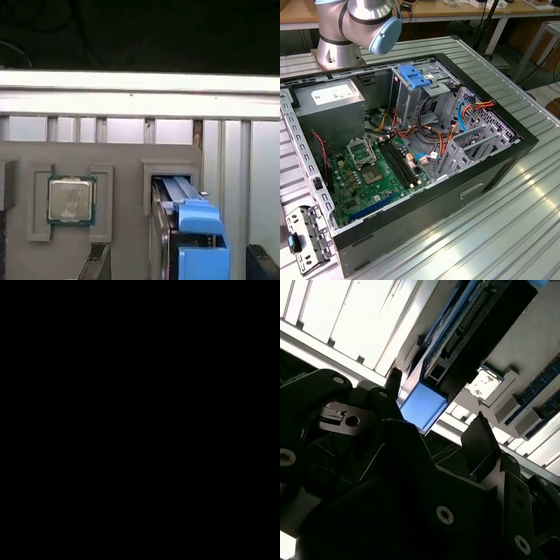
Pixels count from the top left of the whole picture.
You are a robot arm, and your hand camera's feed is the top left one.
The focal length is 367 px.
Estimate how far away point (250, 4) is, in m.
1.145
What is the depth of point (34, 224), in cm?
27.8
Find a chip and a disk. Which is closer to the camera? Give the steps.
Chip: pixel (70, 199), depth ~ 27.6 cm
Disk: pixel (199, 267), depth ~ 14.0 cm
Compare the depths: 14.0 < 27.6
Answer: disk
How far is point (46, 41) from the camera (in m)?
1.128
